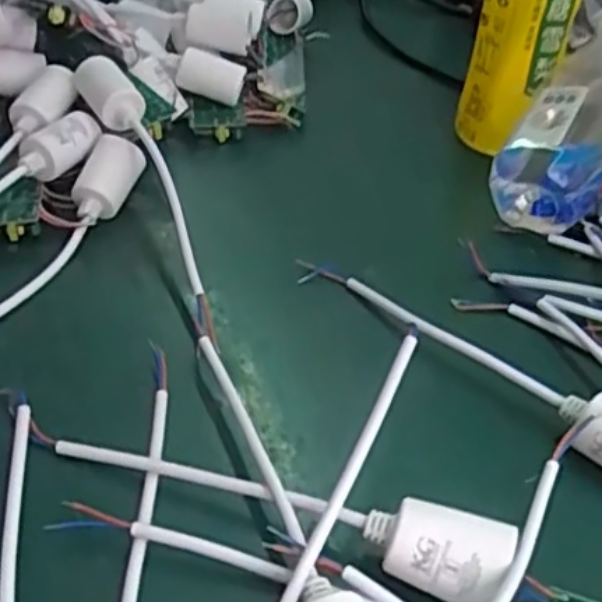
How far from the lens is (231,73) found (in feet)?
1.834

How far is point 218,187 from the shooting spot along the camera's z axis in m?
0.561

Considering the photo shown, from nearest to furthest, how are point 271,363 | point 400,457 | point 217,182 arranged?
1. point 400,457
2. point 271,363
3. point 217,182

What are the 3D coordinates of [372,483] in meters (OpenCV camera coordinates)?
(0.027, 0.069, 0.319)

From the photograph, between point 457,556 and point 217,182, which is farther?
point 217,182

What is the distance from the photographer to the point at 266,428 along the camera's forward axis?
0.365m

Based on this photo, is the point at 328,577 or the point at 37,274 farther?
the point at 37,274

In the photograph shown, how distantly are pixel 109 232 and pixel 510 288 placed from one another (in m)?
0.223

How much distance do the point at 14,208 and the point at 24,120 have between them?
0.057 metres

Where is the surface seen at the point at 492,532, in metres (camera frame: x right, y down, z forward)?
(0.069, 0.083, 0.304)

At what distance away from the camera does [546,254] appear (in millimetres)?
486

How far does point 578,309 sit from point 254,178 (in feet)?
0.785

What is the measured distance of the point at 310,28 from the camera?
67.6cm

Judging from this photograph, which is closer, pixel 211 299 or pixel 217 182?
pixel 211 299

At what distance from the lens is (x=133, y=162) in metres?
0.494

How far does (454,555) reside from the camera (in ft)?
0.983

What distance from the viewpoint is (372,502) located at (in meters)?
0.318

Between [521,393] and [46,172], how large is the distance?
0.286 meters

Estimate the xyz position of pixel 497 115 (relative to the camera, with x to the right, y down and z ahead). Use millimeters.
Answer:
(128, -121, 540)

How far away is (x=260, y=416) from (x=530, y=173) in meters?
0.234

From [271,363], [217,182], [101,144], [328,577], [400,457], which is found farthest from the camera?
[217,182]

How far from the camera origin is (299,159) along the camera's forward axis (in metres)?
0.577

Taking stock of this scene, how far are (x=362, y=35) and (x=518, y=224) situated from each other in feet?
0.936
